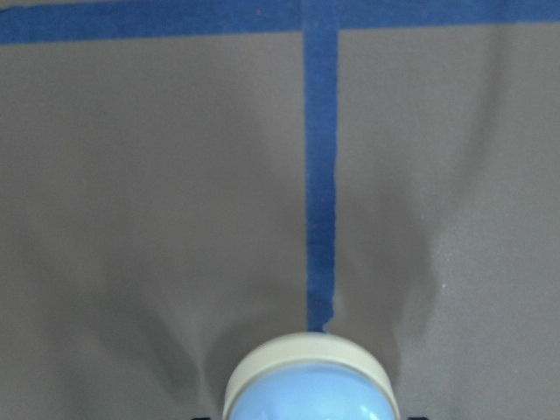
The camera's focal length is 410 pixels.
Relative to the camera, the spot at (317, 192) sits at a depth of 0.134 m.
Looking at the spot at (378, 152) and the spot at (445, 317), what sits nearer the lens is the spot at (378, 152).
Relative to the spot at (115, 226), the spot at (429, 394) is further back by 0.023 m.
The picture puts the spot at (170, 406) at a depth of 0.166 m.
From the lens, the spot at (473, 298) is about 0.147 m away.
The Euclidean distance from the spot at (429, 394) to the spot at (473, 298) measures 0.045 m.
